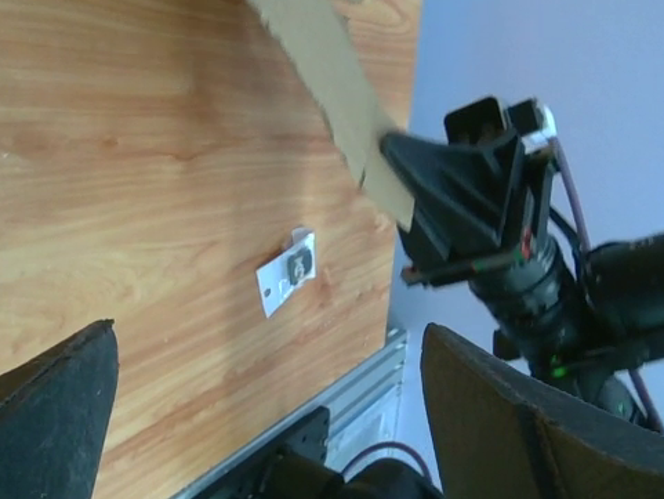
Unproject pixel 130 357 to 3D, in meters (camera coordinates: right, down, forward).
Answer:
(-0.127, 0.068, 0.364)

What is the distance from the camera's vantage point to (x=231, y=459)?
487 millimetres

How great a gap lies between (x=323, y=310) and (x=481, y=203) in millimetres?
281

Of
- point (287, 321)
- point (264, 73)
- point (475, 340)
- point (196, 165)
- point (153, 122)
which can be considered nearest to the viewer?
point (153, 122)

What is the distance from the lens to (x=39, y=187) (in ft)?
0.944

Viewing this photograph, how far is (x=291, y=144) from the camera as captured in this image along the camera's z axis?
47.8 cm

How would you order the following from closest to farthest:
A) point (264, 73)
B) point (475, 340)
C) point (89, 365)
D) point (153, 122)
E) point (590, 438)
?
1. point (590, 438)
2. point (89, 365)
3. point (153, 122)
4. point (264, 73)
5. point (475, 340)

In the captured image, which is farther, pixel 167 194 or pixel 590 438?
pixel 167 194

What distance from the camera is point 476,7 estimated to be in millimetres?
672

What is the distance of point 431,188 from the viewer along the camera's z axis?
1.000 feet

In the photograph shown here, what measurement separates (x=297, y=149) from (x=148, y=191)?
0.164 meters

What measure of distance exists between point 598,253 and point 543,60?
350mm

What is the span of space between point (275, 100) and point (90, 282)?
0.202 metres

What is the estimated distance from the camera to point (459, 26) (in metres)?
0.685

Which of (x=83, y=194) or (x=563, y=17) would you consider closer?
(x=83, y=194)

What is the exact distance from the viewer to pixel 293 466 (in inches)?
20.26

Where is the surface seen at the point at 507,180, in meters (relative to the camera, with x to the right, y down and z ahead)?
(0.097, -0.039, 0.347)

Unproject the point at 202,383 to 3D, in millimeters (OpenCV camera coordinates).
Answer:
(-97, 100, 435)

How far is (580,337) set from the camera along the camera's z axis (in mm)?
376

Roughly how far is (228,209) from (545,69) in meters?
0.407

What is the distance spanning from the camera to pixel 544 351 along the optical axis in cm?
38.3

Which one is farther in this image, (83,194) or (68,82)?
(83,194)

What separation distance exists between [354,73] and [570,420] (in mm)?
213
